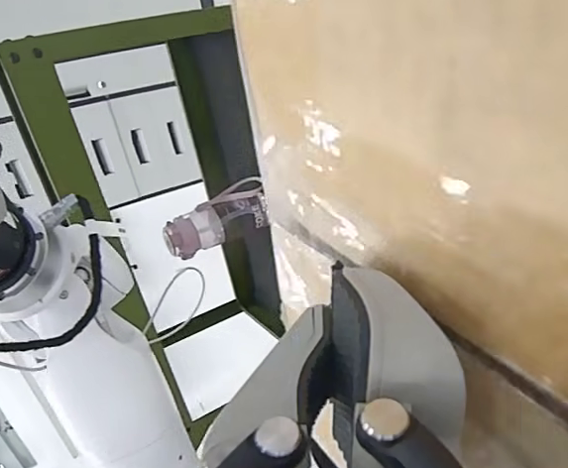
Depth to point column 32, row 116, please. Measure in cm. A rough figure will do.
About 60 centimetres.
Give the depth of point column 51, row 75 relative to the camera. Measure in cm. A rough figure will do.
It's roughly 61 centimetres from the lens.
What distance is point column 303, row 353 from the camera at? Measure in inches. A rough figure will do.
The camera is 4 inches from point column 303, row 353.
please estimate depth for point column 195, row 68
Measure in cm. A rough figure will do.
100 centimetres or so.
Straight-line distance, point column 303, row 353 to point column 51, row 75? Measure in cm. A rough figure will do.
~61 centimetres
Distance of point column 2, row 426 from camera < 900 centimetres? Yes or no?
yes
